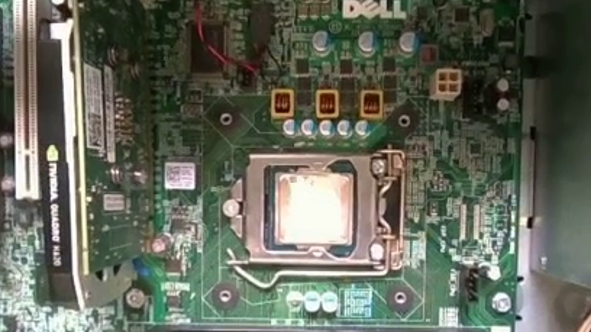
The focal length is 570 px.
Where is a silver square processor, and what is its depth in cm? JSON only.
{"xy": [315, 210], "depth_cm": 24.0}
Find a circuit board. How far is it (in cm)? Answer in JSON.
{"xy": [354, 90], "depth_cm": 24.1}
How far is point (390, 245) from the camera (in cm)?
24.1
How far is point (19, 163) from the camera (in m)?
0.23
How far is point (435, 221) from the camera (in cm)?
24.4
